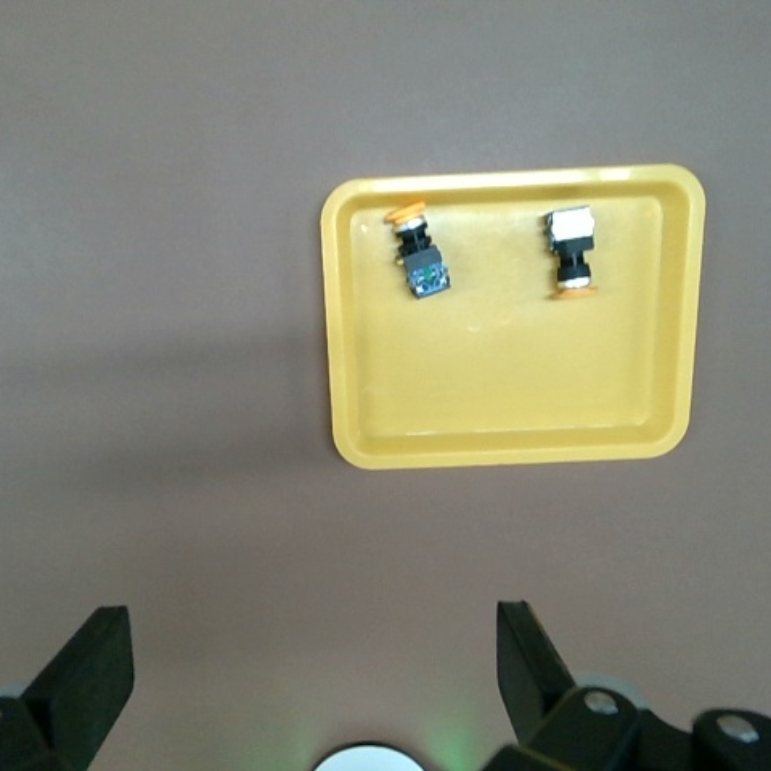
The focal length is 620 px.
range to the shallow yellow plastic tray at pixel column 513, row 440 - 59.8 centimeters.
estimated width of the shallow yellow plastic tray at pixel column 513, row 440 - 33.6 centimeters.
